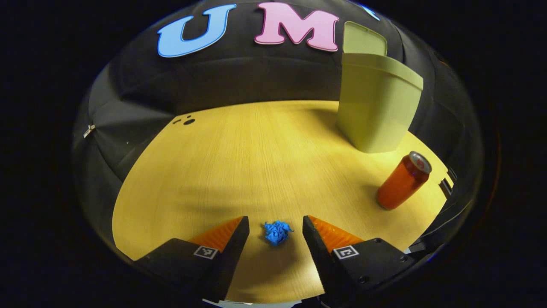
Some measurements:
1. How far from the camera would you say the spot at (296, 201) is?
206mm
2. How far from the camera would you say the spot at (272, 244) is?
147mm
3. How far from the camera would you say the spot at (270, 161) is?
282mm
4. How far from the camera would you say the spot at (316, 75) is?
476mm
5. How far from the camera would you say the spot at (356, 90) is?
267mm
